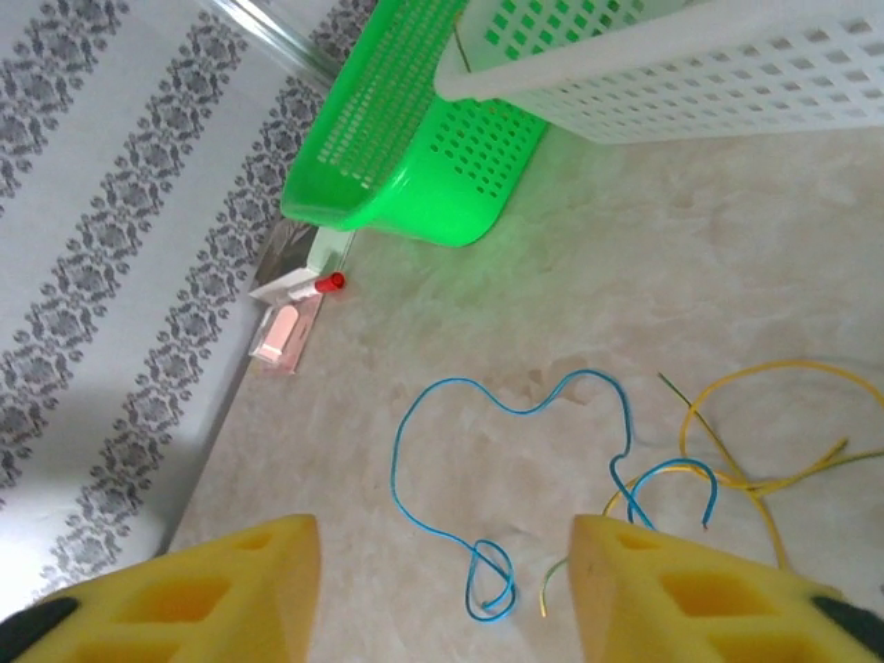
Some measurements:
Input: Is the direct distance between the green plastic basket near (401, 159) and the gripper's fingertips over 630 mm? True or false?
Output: false
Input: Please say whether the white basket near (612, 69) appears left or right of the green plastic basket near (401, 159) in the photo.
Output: right
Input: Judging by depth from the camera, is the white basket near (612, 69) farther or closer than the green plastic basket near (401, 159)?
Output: closer
